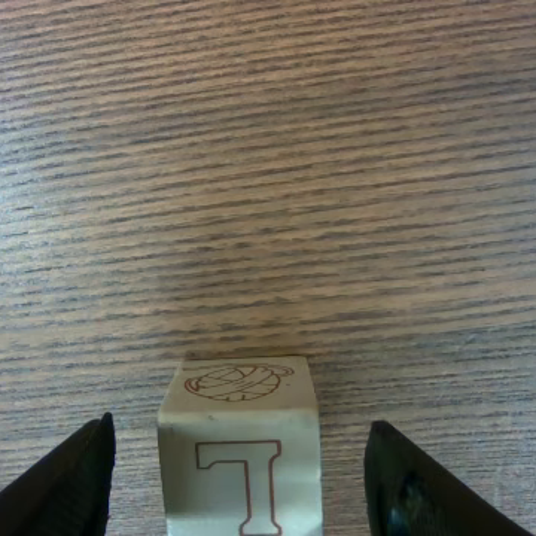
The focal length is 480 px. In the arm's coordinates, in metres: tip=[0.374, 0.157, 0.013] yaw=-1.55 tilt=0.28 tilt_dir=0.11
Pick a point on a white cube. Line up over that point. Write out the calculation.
White cube: pixel (238, 419)
Where the gripper would land: (238, 444)
Gap right in the image ≈ 0.000 m
Gap up in the image ≈ 0.010 m
Image right, in the arm's axes = (cos(yaw), sin(yaw)) = (cos(-1.55), sin(-1.55)) = (0.021, -1.000)
Image up, in the arm's axes = (-sin(yaw), cos(yaw)) = (1.000, 0.021)
Move = gap right × image right + gap up × image up = 0.000 × (0.021, -1.000) + 0.010 × (1.000, 0.021) = (0.010, 0.000) m
New position = tip + move = (0.374, 0.157) + (0.010, 0.000) = (0.384, 0.157) m
Length of the move = √(0.010² + 0.000²) = 0.010 m
Lined up to begin with (within 0.02 m)? 0.010 < 0.02, so yes
